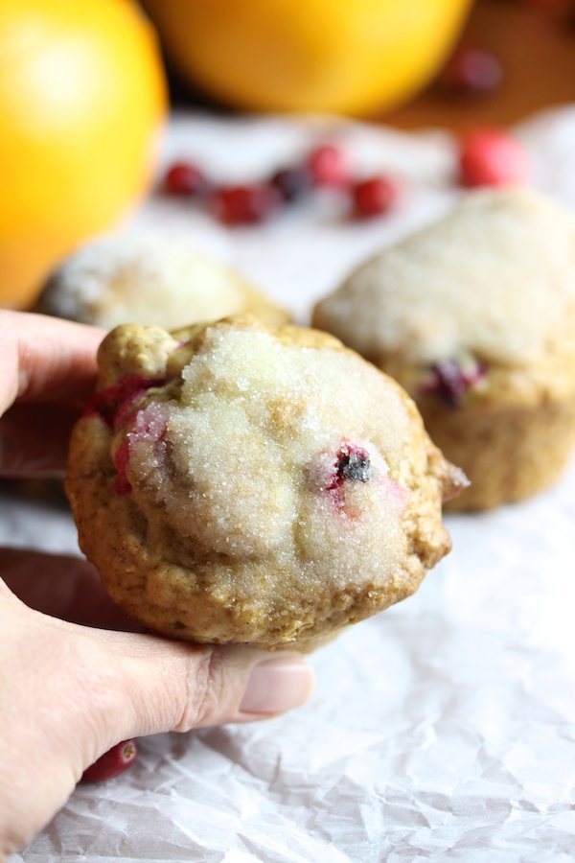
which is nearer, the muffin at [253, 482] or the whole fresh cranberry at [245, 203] The muffin
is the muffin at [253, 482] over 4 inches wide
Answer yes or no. No
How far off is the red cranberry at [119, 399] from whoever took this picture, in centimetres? Approximately 24.4 centimetres
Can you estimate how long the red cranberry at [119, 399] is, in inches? Approximately 0.6 inches
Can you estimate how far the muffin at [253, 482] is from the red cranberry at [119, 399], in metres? Approximately 0.033 metres
